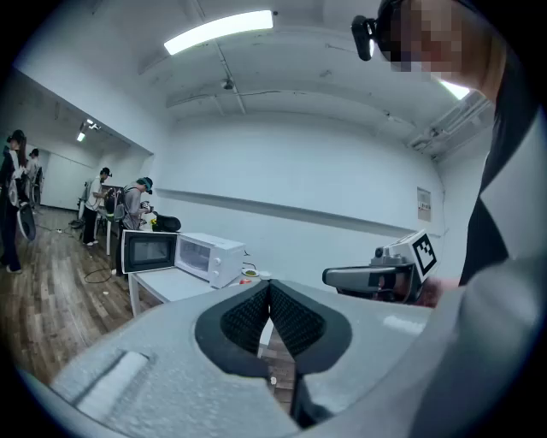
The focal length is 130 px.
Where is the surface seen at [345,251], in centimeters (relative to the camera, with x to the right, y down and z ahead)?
(104.6, 50.9, 166.7)

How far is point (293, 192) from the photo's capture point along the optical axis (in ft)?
5.64

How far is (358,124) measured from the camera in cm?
172.8

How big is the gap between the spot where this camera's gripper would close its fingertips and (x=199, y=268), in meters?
0.89

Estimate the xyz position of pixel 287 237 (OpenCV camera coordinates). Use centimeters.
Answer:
(21.1, 30.6, 178.3)

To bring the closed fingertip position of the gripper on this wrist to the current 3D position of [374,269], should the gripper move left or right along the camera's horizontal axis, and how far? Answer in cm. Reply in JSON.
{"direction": "right", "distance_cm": 12.4}

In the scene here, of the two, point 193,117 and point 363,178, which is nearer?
point 363,178

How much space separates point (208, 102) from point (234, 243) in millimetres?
2599

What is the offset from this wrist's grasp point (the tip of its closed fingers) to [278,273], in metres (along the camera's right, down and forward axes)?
(0.072, 0.764, 1.621)

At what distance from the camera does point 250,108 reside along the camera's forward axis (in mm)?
1864

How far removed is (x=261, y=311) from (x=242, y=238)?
1.83 meters

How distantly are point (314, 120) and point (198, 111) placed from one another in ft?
7.45

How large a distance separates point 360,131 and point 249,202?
2209 millimetres

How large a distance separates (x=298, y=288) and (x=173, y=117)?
3.65 meters

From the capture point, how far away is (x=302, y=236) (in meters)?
1.76

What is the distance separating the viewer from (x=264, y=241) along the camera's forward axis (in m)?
1.81

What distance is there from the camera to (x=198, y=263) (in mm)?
843

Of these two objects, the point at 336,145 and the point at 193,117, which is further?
the point at 193,117

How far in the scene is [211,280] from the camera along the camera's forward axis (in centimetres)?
67.5

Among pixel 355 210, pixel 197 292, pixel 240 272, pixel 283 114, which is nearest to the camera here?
pixel 197 292

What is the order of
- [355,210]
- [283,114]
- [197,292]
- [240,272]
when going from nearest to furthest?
[197,292] < [240,272] < [355,210] < [283,114]

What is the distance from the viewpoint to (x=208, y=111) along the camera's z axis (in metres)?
2.00

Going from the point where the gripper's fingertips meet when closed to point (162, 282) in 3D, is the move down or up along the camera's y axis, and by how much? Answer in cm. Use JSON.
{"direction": "down", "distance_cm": 32.2}

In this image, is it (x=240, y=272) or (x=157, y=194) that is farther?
(x=157, y=194)

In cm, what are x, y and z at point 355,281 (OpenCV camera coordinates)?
(10.3, 8.3, 13.5)

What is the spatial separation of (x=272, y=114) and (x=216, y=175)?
1416mm

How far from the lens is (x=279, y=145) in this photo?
1.81 metres
